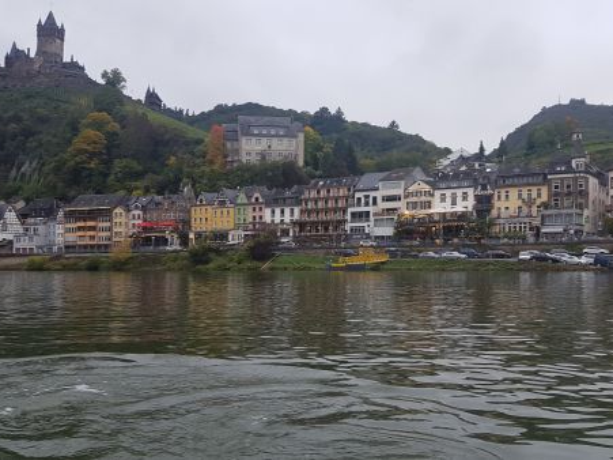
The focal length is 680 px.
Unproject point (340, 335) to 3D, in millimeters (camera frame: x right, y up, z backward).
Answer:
(1210, -3745, -24308)

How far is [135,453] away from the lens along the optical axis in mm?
10478

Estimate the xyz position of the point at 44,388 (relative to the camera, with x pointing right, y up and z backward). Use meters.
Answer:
(-5.77, -3.49, -15.19)

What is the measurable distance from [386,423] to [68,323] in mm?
21166

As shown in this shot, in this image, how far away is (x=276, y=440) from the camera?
1108cm

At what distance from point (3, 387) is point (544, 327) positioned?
19.4 meters

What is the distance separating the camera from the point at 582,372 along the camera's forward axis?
16.8 m

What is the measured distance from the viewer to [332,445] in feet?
35.2

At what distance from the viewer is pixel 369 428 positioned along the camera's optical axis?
11675 millimetres

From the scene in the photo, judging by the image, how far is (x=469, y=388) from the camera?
14920 millimetres

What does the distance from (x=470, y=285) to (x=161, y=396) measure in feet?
145

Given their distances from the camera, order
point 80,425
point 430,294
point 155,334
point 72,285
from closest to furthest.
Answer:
1. point 80,425
2. point 155,334
3. point 430,294
4. point 72,285

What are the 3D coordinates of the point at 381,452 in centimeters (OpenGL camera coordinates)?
(114, -338, -1039)

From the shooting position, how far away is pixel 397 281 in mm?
63056

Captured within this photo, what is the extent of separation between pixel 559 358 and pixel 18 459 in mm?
14279

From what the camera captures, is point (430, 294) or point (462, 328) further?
point (430, 294)

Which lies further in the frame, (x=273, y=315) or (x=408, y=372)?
(x=273, y=315)

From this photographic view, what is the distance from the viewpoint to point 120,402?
1384 centimetres

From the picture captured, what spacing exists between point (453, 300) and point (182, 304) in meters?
15.8

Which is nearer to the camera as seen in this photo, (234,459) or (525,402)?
(234,459)

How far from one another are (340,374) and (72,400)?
6093 millimetres

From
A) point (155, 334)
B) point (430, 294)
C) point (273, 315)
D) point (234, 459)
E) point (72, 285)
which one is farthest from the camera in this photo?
point (72, 285)

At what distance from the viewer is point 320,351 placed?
20.4 m
